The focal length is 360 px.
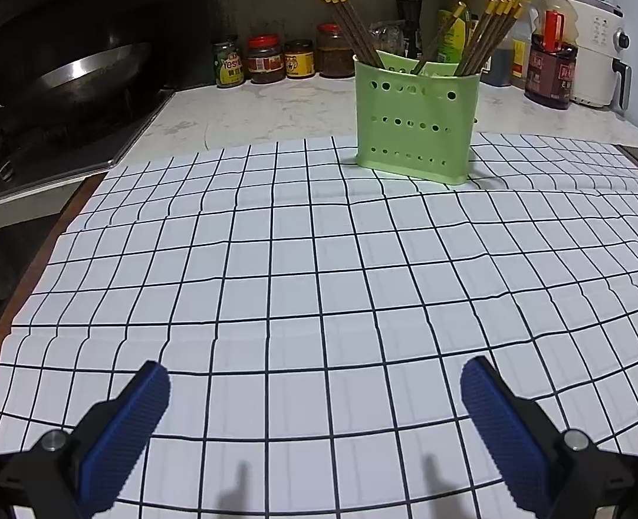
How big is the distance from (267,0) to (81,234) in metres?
0.675

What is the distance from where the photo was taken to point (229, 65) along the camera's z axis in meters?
0.736

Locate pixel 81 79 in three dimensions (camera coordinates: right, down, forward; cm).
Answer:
(-45.1, -34.4, 52.0)

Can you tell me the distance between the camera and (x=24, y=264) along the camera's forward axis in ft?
1.144

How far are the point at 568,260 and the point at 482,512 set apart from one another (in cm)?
25.2

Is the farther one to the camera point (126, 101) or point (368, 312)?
point (126, 101)

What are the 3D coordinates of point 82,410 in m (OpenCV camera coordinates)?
(-0.173, 0.111, 0.209)

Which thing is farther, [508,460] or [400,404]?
[400,404]

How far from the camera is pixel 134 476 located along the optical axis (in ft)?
0.581

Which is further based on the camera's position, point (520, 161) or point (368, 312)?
point (520, 161)

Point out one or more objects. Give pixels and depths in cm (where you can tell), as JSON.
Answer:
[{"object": "white grid cloth", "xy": [315, 280], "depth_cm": 29.8}, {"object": "green perforated utensil holder", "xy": [417, 121], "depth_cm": 36.8}, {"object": "wok", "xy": [91, 71]}]

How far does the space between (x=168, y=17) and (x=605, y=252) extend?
94.4 centimetres

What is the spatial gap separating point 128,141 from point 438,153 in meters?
0.516

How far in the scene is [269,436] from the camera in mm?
202

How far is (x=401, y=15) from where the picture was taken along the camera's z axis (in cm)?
69.9

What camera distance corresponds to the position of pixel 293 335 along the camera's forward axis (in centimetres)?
25.7

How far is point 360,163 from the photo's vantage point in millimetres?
436

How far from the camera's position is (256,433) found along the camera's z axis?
204 millimetres
